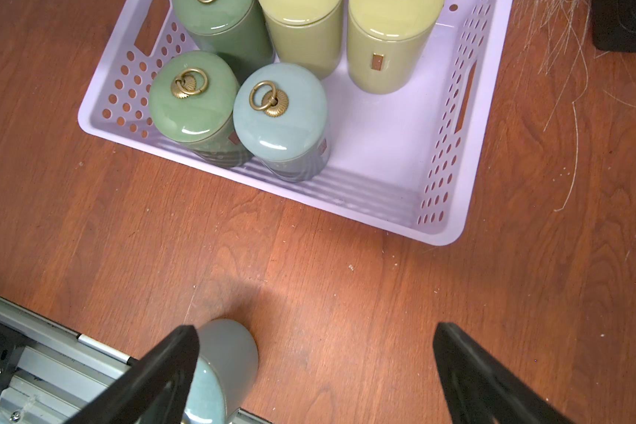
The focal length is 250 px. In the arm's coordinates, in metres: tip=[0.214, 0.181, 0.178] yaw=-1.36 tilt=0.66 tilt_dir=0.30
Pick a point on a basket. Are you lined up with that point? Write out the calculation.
Basket: at (397, 177)
Spot straight below the gripper: (331, 283)
Error right in the image ≈ 0.070 m
Error up in the image ≈ 0.105 m
Image right, in the arm's axes = (cos(yaw), sin(yaw)) = (cos(-1.36), sin(-1.36)) = (0.209, -0.978)
Image up, in the arm's axes = (-sin(yaw), cos(yaw)) = (0.978, 0.209)
Move = error right * image right + error up * image up = 0.070 * (0.209, -0.978) + 0.105 * (0.978, 0.209) = (0.117, -0.047) m
Target = tip + move = (0.214, 0.181) + (0.117, -0.047) = (0.331, 0.134) m
Distance to move = sqrt(0.117^2 + (-0.047)^2) = 0.126 m
Lined up (within 0.02 m)? 0.126 >= 0.02, so no
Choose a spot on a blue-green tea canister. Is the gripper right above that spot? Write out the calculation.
Blue-green tea canister: at (216, 6)
Spot straight below the gripper: (331, 283)
Error right in the image ≈ -0.100 m
Error up in the image ≈ 0.228 m
Image right, in the arm's axes = (cos(yaw), sin(yaw)) = (cos(-1.36), sin(-1.36)) = (0.209, -0.978)
Image up, in the arm's axes = (-sin(yaw), cos(yaw)) = (0.978, 0.209)
Move = error right * image right + error up * image up = -0.100 * (0.209, -0.978) + 0.228 * (0.978, 0.209) = (0.202, 0.145) m
Target = tip + move = (0.214, 0.181) + (0.202, 0.145) = (0.416, 0.326) m
Distance to move = sqrt(0.202^2 + 0.145^2) = 0.249 m
Lined up (within 0.02 m)? 0.249 >= 0.02, so no
